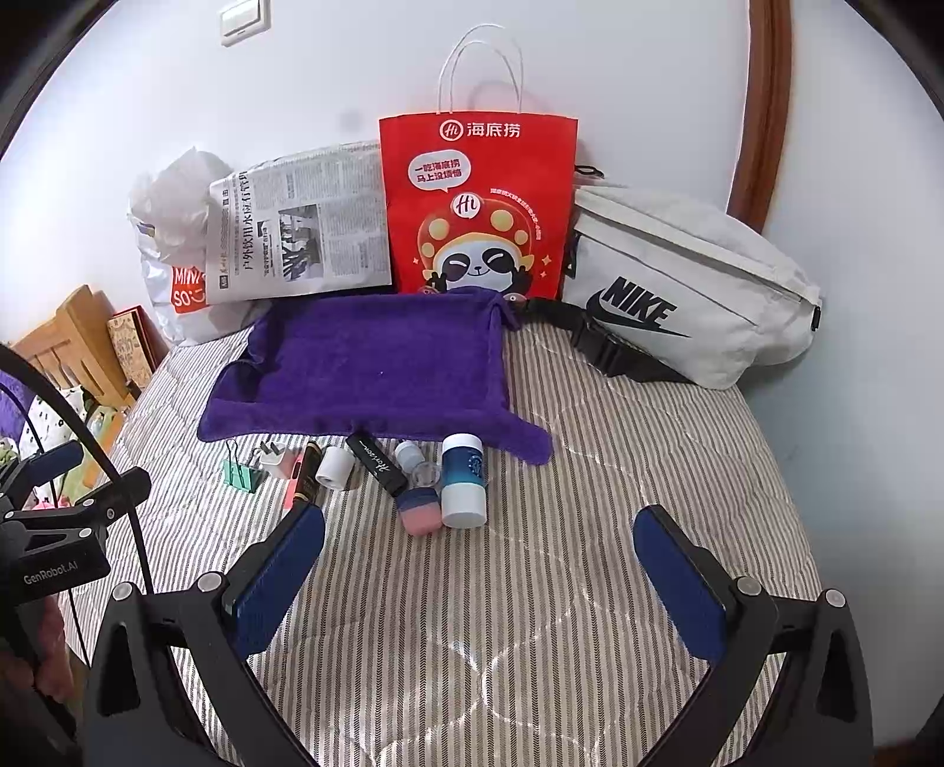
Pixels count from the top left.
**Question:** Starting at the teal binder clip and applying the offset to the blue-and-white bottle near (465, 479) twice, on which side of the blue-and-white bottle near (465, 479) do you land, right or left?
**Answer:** right

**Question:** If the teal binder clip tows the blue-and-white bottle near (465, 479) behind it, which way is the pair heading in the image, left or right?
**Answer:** left

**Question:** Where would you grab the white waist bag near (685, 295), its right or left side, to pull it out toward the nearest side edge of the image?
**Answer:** right

